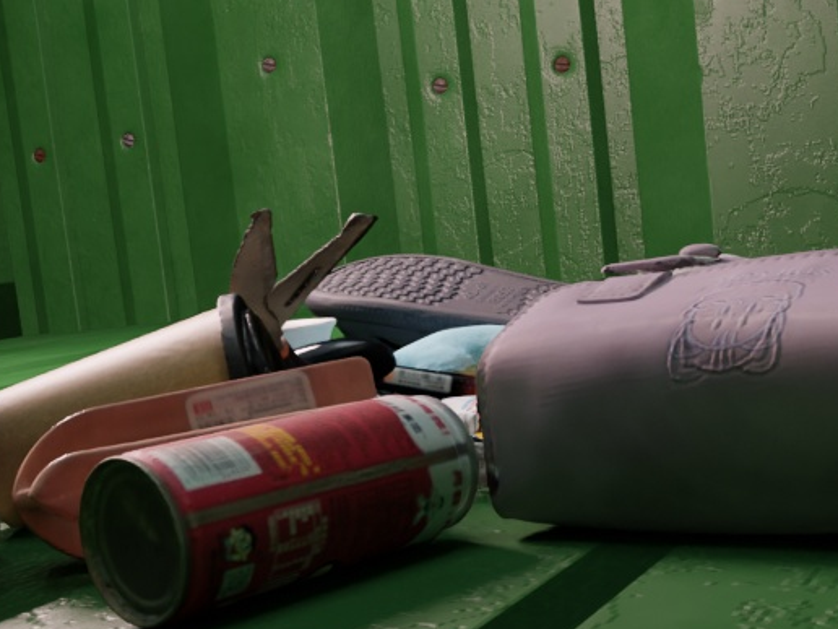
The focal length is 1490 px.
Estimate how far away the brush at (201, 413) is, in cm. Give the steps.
Edge pixels: (38, 537), (364, 358)
Physical size parallel to the image plane ≈ 14.1 cm
Size in pixels = √((364 - 38)² + (537 - 358)²) = 372 px
Distance = focal length · physical size / size in pixels = 1490 · 14.1 / 372 = 56.5 cm
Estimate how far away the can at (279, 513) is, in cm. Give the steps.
Edge pixels: (82, 556), (481, 458)
Physical size parallel to the image plane ≈ 13.4 cm
Size in pixels = √((481 - 82)² + (556 - 458)²) = 411 px
Distance = focal length · physical size / size in pixels = 1490 · 13.4 / 411 = 48.6 cm
